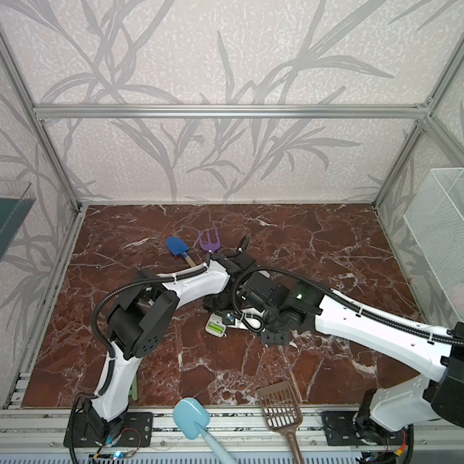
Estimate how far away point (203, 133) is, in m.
1.06
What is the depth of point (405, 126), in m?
1.04
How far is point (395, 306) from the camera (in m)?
0.97
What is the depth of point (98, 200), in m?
1.28
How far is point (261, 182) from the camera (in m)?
1.23
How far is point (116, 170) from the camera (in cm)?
117.2
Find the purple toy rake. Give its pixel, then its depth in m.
(209, 246), 1.118 m
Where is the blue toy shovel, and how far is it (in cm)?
(177, 247), 111.1 cm
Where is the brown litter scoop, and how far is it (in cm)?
(280, 405), 79.3 cm
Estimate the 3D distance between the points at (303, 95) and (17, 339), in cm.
111.9
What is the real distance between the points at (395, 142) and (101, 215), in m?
1.09
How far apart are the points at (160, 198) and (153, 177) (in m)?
0.12
